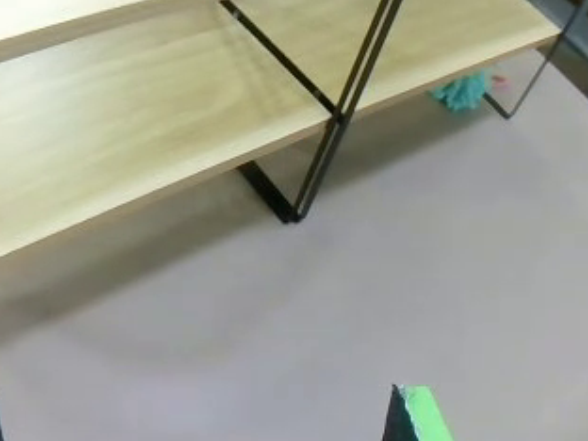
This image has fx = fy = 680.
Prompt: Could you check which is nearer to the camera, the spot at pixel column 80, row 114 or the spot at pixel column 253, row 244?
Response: the spot at pixel column 80, row 114

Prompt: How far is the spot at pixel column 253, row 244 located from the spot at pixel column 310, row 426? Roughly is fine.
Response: 0.20 m

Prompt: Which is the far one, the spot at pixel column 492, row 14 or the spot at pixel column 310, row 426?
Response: the spot at pixel column 492, row 14

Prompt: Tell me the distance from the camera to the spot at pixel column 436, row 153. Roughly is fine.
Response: 0.85 m

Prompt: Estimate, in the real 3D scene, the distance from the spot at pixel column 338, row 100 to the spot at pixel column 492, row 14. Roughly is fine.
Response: 0.31 m

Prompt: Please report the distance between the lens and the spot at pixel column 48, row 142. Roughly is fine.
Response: 0.50 m

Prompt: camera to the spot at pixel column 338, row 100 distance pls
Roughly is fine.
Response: 0.62 m

